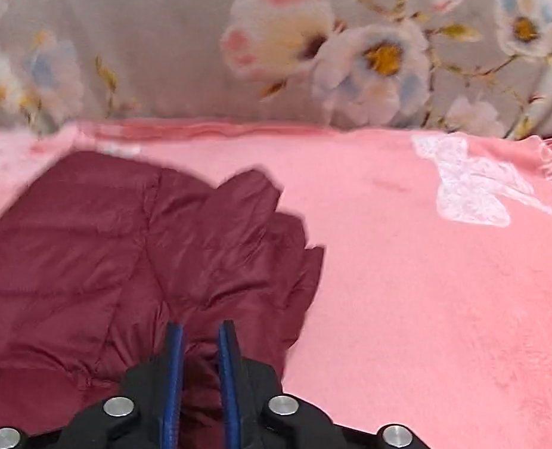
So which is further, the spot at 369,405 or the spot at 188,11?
spot at 188,11
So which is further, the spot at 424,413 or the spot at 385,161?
spot at 385,161
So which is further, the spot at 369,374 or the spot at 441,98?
spot at 441,98
